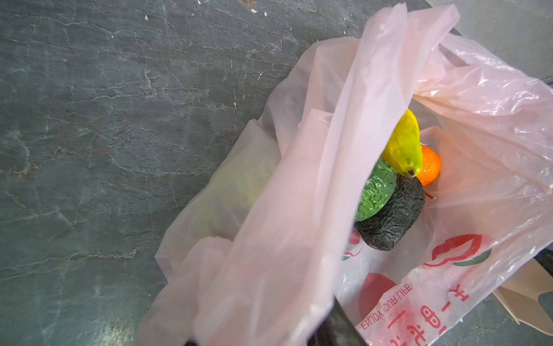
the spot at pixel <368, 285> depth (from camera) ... 212 millimeters
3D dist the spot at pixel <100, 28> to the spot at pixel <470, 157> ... 365 millimeters
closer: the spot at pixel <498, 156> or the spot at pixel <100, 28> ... the spot at pixel <100, 28>
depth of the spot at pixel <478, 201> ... 195 millimeters
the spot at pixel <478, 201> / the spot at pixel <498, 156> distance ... 44 millimeters
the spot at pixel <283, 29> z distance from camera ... 231 millimeters
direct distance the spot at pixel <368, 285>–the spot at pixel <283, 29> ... 289 millimeters
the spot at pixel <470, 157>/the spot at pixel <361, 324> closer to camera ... the spot at pixel <361, 324>
